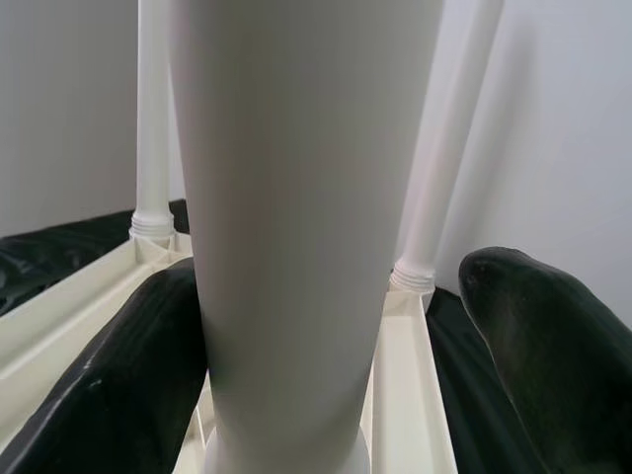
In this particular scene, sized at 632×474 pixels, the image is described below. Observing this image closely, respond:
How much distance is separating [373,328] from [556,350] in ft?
0.10

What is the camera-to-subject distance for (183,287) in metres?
0.07

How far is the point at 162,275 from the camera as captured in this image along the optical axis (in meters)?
0.08

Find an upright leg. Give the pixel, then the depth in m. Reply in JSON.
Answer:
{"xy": [295, 227], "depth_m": 0.056}

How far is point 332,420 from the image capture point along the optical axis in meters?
0.07

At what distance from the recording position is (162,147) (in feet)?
1.60

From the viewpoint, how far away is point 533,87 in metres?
0.43

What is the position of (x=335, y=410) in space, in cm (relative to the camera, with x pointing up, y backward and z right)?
(-3.3, -7.4, 0.4)

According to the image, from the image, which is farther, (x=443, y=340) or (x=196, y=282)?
(x=443, y=340)

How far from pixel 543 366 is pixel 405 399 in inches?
9.56

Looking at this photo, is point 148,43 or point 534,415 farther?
point 148,43

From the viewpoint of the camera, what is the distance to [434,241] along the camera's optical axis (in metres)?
0.47

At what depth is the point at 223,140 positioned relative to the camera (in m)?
0.05

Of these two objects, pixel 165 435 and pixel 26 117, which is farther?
pixel 26 117

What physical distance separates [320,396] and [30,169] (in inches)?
37.82

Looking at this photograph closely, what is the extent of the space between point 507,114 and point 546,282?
44.4 cm

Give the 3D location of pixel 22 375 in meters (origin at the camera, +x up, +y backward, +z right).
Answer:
(-0.097, -0.271, -0.200)

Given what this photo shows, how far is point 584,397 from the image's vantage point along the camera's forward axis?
6.1 cm
